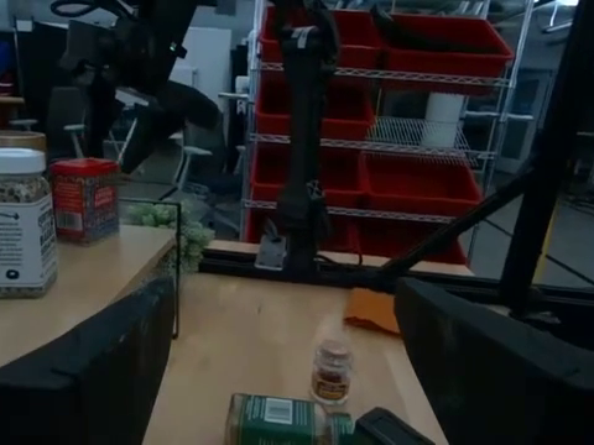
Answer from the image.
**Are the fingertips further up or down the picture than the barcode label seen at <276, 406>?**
up

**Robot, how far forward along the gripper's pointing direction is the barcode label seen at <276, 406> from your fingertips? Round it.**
18 cm

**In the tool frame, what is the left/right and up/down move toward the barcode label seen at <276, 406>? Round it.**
right 1 cm, then down 21 cm

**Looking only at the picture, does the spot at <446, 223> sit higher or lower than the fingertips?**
higher

